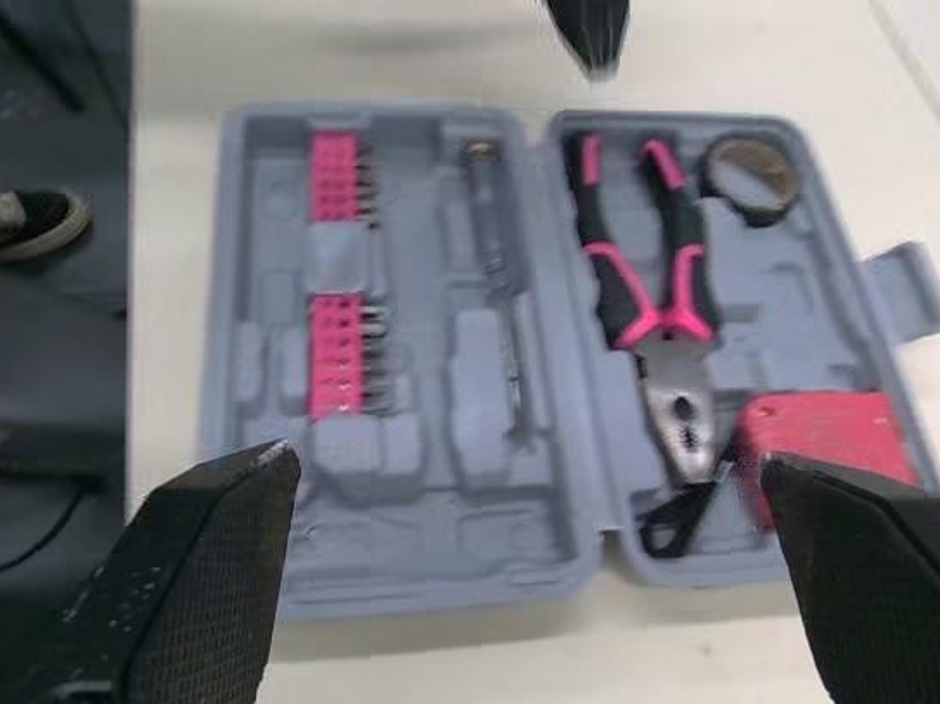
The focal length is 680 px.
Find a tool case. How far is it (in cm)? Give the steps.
Position in the image: (433, 509)
Opposite edges: (208, 361), (895, 361)
Size in pixels = 895 − 208 = 687 px
Physical size ≈ 24.3 cm
Distance = focal length × physical size ÷ size in pixels = 680 × 24.3 ÷ 687 = 24.1 cm
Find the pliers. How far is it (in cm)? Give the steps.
Position in the image: (672, 336)
Opposite edges: (598, 316), (710, 295)
Size in pixels = √((710 − 598)² + (316 − 295)²) = 114 px
Physical size ≈ 4.4 cm
Distance = focal length × physical size ÷ size in pixels = 680 × 4.4 ÷ 114 = 26.2 cm
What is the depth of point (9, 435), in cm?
32.8
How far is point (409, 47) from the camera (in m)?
0.314
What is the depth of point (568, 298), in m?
0.245
